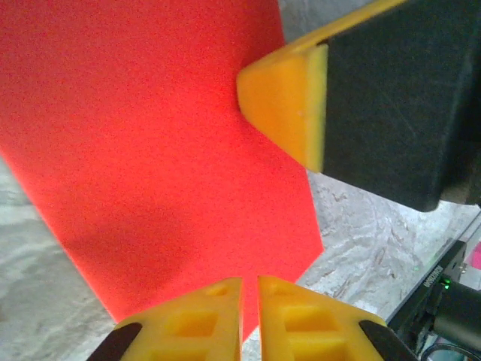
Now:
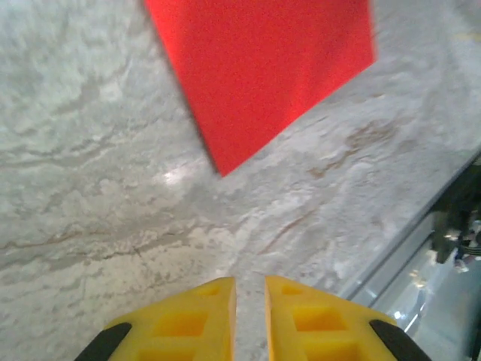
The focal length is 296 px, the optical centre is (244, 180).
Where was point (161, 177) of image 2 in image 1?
out of view
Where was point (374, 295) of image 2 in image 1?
out of view
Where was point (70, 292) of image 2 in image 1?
out of view
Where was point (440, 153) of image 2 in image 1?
[389, 289]
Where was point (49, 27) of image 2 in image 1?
[75, 334]
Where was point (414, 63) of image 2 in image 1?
[363, 237]
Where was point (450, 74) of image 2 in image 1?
[397, 230]
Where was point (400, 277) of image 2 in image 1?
out of view
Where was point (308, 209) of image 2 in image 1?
out of view
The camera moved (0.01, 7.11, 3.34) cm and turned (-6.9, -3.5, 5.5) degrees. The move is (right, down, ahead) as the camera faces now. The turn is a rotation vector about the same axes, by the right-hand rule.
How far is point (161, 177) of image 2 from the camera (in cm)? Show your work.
Match in image 1: out of view, so can't triangulate
Depth by eye ≈ 8.5 cm
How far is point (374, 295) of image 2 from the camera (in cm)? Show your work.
Match in image 1: out of view, so can't triangulate
Depth by eye ≈ 20.7 cm
